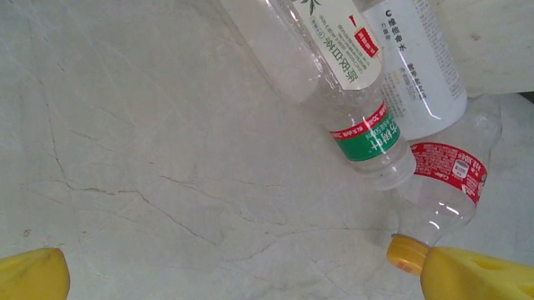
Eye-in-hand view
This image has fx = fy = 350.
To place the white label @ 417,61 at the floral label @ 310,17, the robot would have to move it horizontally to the left in the image.
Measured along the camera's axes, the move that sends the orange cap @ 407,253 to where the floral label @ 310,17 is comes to 82 mm to the left, 149 mm up and 59 mm back.
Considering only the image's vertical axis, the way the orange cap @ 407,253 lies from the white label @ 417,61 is down.
